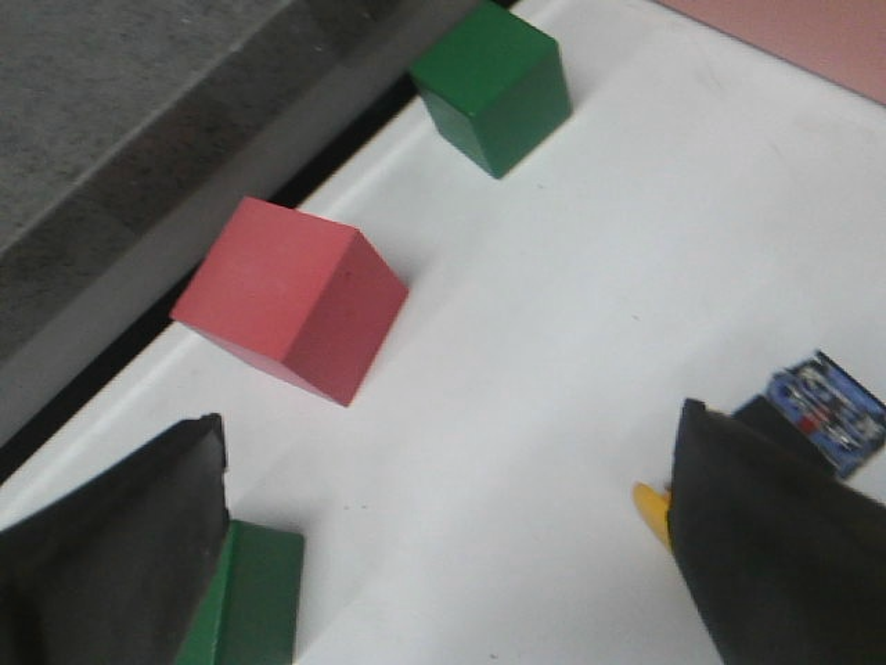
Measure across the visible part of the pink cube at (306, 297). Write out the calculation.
Physical span ≈ 8.0 cm
Edges: (211, 248), (382, 337)
Apparent span = √((382 - 211)² + (337 - 248)²) = 193 px
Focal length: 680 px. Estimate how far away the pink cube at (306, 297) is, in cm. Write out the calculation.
Distance from the camera = focal length × physical span / apparent span = 680 × 8.0 / 193 = 28.2 cm
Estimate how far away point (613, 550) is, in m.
0.241
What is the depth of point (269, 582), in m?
0.250
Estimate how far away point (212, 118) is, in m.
0.287
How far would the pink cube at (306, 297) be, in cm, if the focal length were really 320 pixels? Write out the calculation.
Distance from the camera = focal length × physical span / apparent span = 320 × 8.0 / 193 = 13.3 cm
